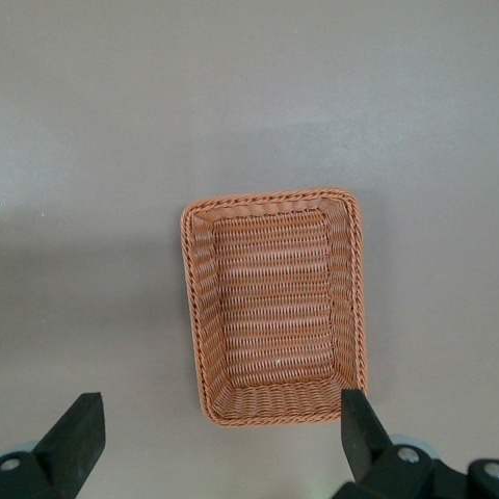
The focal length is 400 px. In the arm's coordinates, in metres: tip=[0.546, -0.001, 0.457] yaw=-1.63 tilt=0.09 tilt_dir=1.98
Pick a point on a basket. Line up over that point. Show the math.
Basket: pixel (271, 259)
Spot straight below the gripper: (262, 244)
Gap right in the picture ≈ 0.013 m
Gap up in the picture ≈ -0.022 m
Picture right, in the arm's axes = (cos(yaw), sin(yaw)) = (cos(-1.63), sin(-1.63)) = (-0.059, -0.998)
Picture up, in the arm's axes = (-sin(yaw), cos(yaw)) = (0.998, -0.059)
Move = gap right × picture right + gap up × picture up = 0.013 × (-0.059, -0.998) + (-0.022) × (0.998, -0.059) = (-0.023, -0.012) m
Target = tip + move = (0.546, -0.001) + (-0.023, -0.012) = (0.523, -0.013) m
Length of the move = √((-0.023)² + (-0.012)²) = 0.026 m
Lined up to begin with (within 0.02 m)? 0.026 ≥ 0.02, so no
